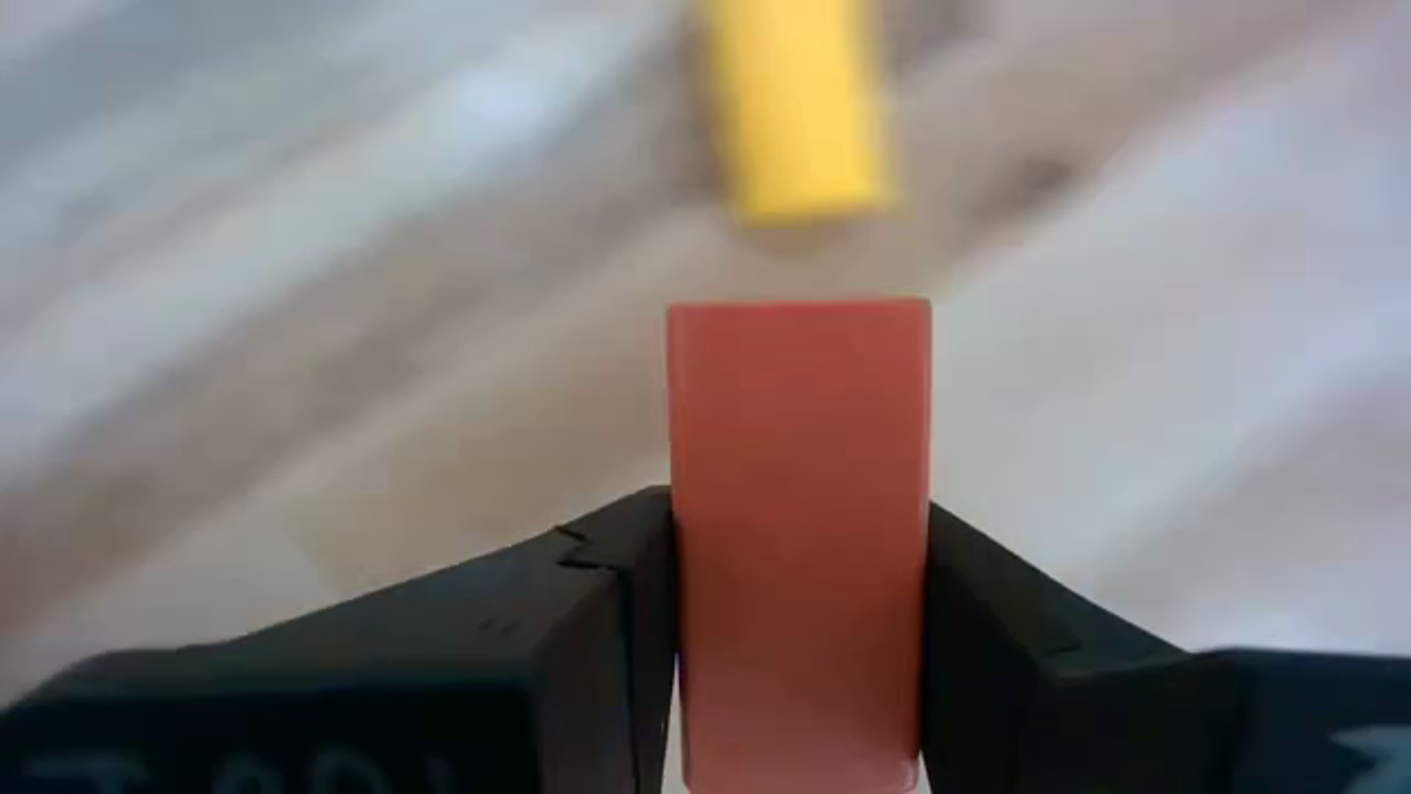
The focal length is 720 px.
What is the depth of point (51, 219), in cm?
14.5
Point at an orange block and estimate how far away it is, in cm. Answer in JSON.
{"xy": [801, 376], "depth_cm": 8.3}
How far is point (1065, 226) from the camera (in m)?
0.186
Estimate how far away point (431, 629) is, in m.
0.053
